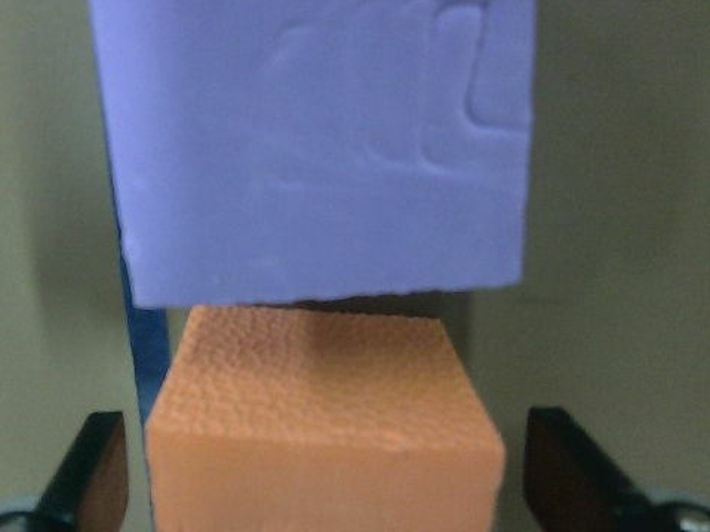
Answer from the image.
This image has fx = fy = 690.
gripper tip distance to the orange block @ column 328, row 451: 1.8 inches
